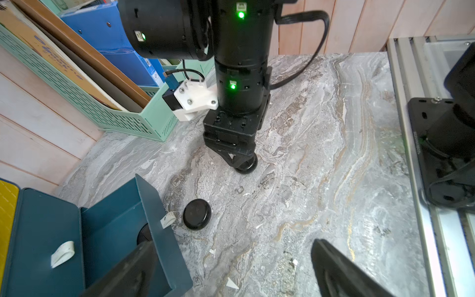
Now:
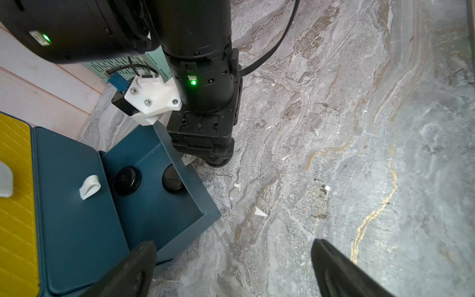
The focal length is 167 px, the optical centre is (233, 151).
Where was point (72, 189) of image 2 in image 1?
[43, 256]
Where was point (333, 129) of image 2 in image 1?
[301, 202]
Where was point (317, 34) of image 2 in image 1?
[289, 116]
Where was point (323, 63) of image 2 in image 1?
[293, 141]
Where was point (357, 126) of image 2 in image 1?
[321, 201]
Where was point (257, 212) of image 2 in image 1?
[228, 284]
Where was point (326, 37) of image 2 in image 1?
[296, 119]
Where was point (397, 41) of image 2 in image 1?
[350, 131]
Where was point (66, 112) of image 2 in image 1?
[57, 157]
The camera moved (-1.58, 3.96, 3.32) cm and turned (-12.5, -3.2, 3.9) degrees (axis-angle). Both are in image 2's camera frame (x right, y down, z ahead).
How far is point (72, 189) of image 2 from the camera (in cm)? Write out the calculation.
In image 1: (43, 256)
Lens distortion: small, but non-square pixels can throw off triangulation
Estimated depth ≈ 17.9 cm
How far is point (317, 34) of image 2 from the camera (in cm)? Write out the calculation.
In image 1: (289, 116)
Lens distortion: small, but non-square pixels can throw off triangulation
Estimated depth ≈ 29.8 cm
